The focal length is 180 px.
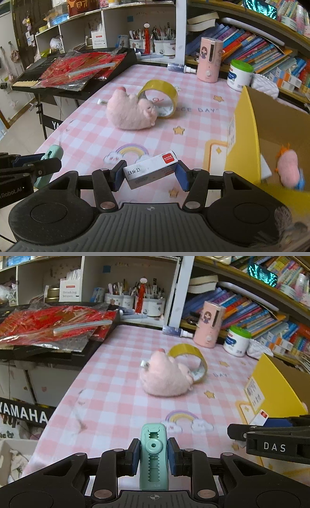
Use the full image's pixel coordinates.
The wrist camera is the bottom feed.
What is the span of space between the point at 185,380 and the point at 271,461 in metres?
0.24

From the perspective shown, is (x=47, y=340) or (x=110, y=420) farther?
(x=47, y=340)

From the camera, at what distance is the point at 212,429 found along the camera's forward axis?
31.4 cm

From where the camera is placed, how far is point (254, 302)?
2.220ft

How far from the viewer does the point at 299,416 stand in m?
0.22

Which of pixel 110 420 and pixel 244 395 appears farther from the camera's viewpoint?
pixel 244 395

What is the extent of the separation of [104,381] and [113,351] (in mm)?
141

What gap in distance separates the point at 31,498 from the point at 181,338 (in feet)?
2.21

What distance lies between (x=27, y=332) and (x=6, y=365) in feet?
2.57

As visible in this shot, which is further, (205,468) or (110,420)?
(110,420)

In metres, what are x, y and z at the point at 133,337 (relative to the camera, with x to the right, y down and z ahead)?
(-0.074, -0.153, 0.594)

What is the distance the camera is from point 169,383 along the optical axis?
0.33 m

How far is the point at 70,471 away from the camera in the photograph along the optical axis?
6.9cm

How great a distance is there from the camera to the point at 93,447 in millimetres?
241

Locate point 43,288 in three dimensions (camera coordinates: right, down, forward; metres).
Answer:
(-0.688, -0.606, 0.831)

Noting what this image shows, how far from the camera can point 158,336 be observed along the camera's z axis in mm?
644

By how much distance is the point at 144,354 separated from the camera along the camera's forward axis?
19.94 inches
